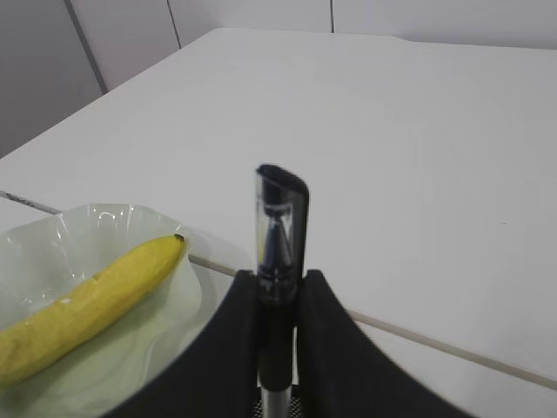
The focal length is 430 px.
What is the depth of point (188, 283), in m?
0.323
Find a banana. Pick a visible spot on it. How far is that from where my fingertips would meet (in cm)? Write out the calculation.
Where the fingertips would meet: at (276, 282), depth: about 12.1 cm
Banana: at (33, 343), depth: about 31.3 cm
Forward = object depth - fingertip depth = 31.3 - 12.1 = 19.2 cm
Right of the fingertips: about -17.8 cm
Down from the fingertips: about 8.4 cm
Straight-line distance = sqrt(forward^2 + right^2 + down^2) = sqrt(19.2^2 + (-17.8)^2 + 8.4^2) = 27.5 cm
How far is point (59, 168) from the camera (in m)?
0.585
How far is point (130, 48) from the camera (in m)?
1.218
